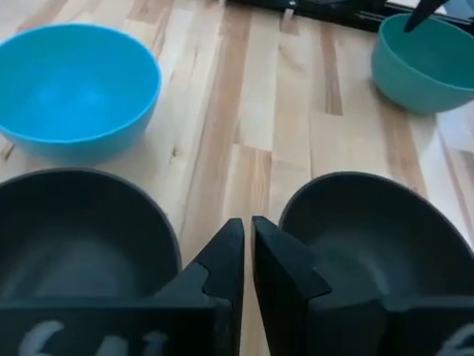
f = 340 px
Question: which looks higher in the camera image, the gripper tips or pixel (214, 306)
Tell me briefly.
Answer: The gripper tips are higher in the camera image.

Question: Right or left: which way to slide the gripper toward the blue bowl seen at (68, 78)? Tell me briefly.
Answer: Left.

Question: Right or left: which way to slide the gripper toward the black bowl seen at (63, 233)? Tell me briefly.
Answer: Left.

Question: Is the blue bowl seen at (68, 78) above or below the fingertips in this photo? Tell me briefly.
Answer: The blue bowl seen at (68, 78) appears above the fingertips in the photo.

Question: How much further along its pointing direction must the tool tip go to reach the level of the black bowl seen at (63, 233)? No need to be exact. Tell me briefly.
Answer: 123 mm in the pointing direction.

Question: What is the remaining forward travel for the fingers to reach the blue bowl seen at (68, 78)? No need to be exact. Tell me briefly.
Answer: 252 mm ahead.

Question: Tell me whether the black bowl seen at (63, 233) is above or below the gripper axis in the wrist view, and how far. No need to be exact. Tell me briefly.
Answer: Estimate: 72 mm down.

